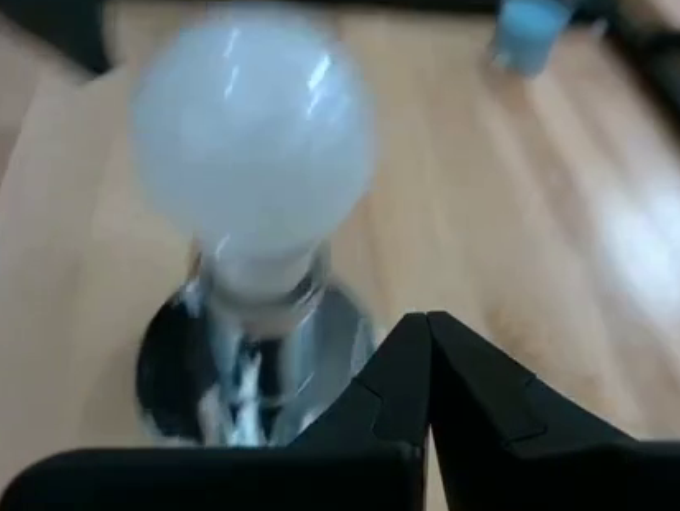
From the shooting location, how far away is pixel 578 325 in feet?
0.850

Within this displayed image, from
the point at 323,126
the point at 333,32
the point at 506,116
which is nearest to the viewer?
the point at 323,126

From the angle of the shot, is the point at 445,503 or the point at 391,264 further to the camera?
the point at 391,264

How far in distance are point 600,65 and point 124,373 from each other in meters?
0.404

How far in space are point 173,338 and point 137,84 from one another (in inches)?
7.47

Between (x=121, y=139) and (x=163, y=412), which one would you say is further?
(x=121, y=139)

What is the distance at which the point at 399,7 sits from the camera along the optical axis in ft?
1.377

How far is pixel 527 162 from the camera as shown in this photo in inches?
13.00

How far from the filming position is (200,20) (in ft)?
1.268

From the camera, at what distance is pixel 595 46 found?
0.430 metres

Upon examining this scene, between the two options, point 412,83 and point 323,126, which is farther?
point 412,83

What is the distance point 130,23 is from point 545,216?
0.996 feet

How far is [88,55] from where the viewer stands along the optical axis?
0.124 meters

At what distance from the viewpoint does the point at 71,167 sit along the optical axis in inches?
11.47

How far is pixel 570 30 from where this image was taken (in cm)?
44.0

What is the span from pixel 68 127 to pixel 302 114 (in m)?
0.230

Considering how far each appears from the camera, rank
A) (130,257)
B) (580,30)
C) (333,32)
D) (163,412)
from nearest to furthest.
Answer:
1. (163,412)
2. (130,257)
3. (333,32)
4. (580,30)

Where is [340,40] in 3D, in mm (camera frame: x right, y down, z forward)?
(1, -158, 391)

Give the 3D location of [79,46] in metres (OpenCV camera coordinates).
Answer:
(-0.057, -0.046, 0.122)

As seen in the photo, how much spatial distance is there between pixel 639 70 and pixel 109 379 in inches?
16.69

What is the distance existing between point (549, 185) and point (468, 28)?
175 mm

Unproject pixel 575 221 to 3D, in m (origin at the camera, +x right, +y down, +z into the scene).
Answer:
(0.138, -0.020, 0.302)

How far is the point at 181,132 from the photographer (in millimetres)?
126
